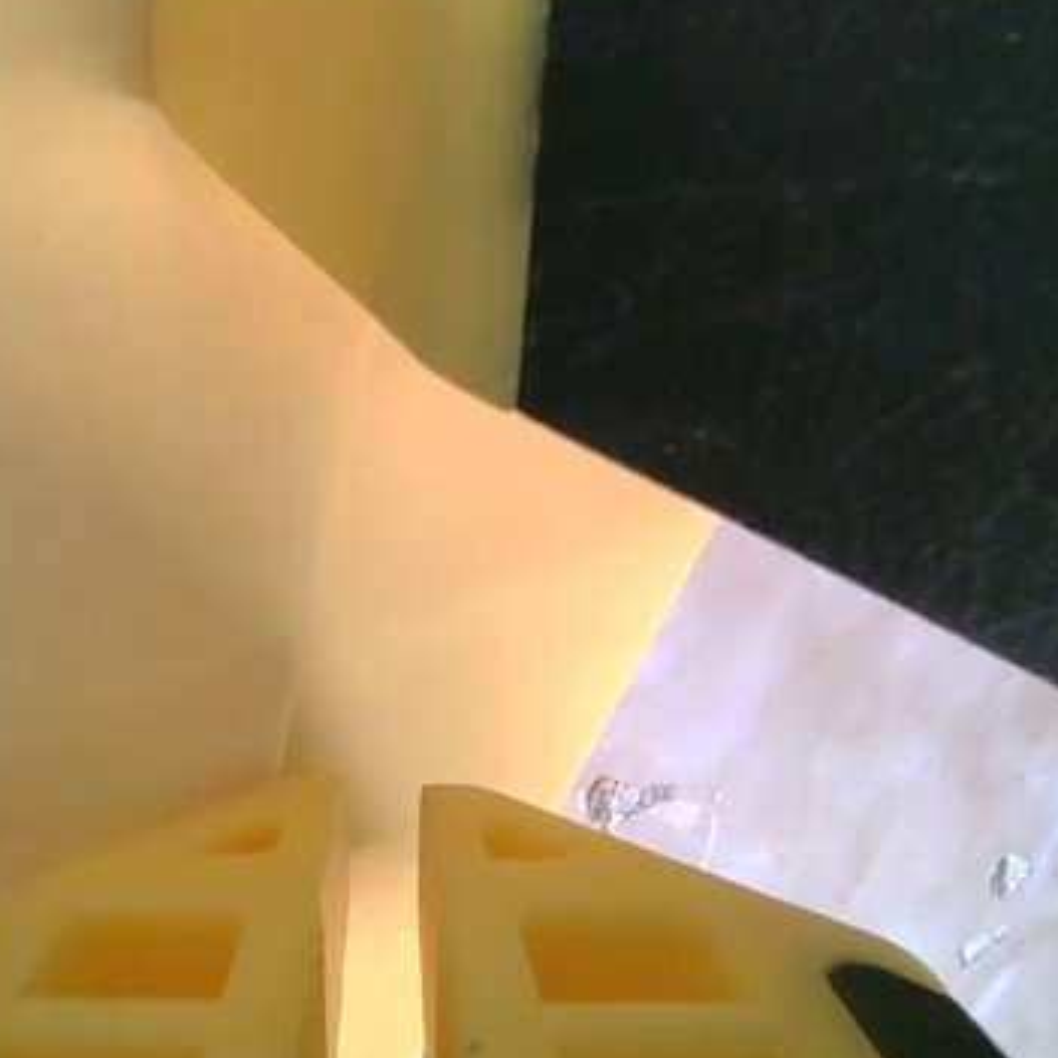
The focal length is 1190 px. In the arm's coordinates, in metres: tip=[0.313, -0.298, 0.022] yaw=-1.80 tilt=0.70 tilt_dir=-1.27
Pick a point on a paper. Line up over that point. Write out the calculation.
Paper: at (227, 547)
Going straight down, the gripper lands at: (332, 799)
Error right in the image ≈ -0.009 m
Error up in the image ≈ 0.024 m
Image right, in the arm's axes = (cos(yaw), sin(yaw)) = (cos(-1.80), sin(-1.80)) = (-0.227, -0.974)
Image up, in the arm's axes = (-sin(yaw), cos(yaw)) = (0.974, -0.227)
Move = error right × image right + error up × image up = -0.009 × (-0.227, -0.974) + 0.024 × (0.974, -0.227) = (0.025, 0.003) m
Goal = tip + move = (0.313, -0.298) + (0.025, 0.003) = (0.338, -0.295) m
Distance to move = √(0.025² + 0.003²) = 0.025 m
Lined up before the move (within 0.02 m)? 0.025 ≥ 0.02, so no
